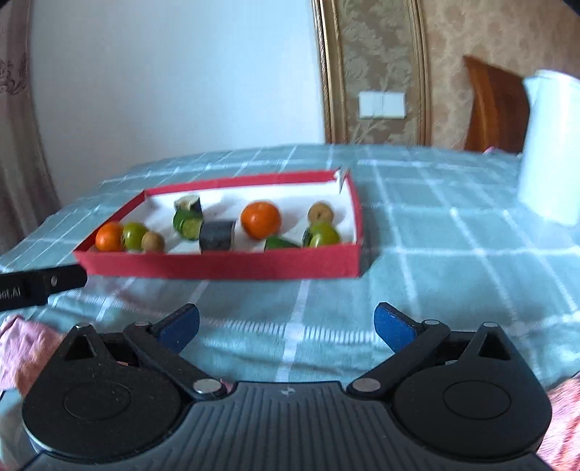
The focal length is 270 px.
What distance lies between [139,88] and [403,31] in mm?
979

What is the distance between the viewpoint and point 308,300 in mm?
205

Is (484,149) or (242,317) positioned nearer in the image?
(242,317)

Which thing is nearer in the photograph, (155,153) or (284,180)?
(284,180)

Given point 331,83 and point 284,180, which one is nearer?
point 284,180

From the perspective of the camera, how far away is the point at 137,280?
0.244 metres

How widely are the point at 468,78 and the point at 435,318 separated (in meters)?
1.166

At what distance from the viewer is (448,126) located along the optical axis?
2.962 ft

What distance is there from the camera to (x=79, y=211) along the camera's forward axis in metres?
0.464

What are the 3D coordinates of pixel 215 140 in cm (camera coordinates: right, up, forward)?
(-26.4, 37.1, 92.1)

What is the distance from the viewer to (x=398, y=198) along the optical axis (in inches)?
13.94

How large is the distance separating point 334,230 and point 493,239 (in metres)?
0.195

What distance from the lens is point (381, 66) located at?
0.741 meters

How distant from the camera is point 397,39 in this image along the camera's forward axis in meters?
0.689

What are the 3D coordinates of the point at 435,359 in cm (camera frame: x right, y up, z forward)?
(4.9, -3.9, 7.4)

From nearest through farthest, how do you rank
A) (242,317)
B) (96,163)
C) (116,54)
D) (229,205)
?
(242,317)
(229,205)
(116,54)
(96,163)

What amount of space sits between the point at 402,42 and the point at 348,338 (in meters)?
0.994

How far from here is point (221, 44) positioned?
0.740 m

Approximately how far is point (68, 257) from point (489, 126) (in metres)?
1.287

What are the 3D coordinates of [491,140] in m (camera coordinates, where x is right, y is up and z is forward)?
(0.797, 0.396, 0.782)

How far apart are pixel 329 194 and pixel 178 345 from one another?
0.308 meters

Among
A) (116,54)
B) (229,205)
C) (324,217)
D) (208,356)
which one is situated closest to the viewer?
(208,356)

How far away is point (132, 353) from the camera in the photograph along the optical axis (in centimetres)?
7.6
